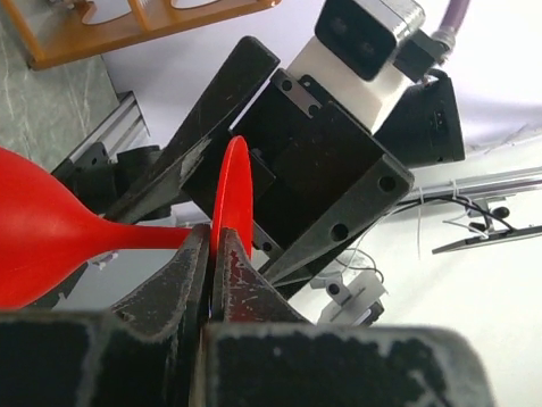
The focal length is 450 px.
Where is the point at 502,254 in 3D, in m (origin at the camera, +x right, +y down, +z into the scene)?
(0.488, 0.106, 0.981)

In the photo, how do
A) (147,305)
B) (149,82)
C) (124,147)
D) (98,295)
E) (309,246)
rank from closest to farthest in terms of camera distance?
(147,305) → (309,246) → (98,295) → (124,147) → (149,82)

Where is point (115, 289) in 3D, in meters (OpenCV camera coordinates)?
(-0.222, 0.122, 0.623)

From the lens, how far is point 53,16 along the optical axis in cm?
56.4

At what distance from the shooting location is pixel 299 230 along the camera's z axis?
250mm

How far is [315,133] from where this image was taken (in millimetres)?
233

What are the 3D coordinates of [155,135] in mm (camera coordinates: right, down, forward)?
(-224, -131, 841)

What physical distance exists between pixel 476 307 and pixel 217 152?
1.00 metres

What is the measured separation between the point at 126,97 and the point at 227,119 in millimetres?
614

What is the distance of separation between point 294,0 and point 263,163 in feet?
1.82

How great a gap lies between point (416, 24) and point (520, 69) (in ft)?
2.42

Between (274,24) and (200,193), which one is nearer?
(200,193)

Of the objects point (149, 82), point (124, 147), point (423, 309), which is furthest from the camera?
point (423, 309)

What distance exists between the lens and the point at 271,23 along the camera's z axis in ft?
2.38

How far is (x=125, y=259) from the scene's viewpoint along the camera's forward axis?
2.193 feet

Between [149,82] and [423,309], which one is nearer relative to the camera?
[149,82]

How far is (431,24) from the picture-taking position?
0.76 metres

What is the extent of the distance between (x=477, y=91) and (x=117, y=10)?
2.113 feet

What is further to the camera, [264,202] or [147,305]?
[264,202]

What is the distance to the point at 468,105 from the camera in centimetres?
84.7

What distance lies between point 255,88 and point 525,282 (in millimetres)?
1015

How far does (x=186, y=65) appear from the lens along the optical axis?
0.76 m

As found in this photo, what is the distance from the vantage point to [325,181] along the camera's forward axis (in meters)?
0.24
